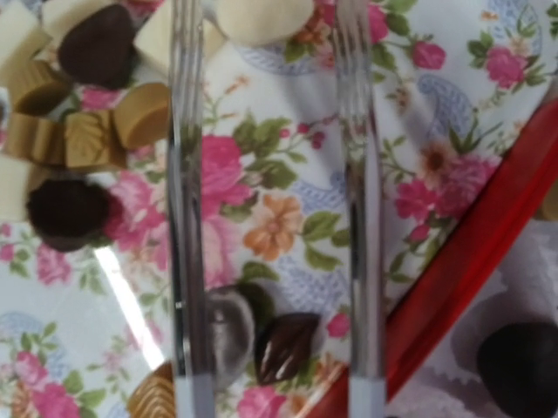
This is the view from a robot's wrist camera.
the depth at the point at (221, 117)?
[A] 493 millimeters [B] 287 millimeters [C] 98 millimeters [D] 168 millimeters
[D] 168 millimeters
Work out how far the point at (255, 160) is from the camera's viewpoint.
[A] 165 millimeters [B] 360 millimeters
[A] 165 millimeters
Does the point at (513, 343) lie farther from the camera than the point at (126, 239)?
[A] No [B] Yes
[A] No
Any idea how far the point at (422, 244) is from the point at (221, 117)?
[A] 29 millimeters [B] 88 millimeters [C] 42 millimeters [D] 60 millimeters
[B] 88 millimeters
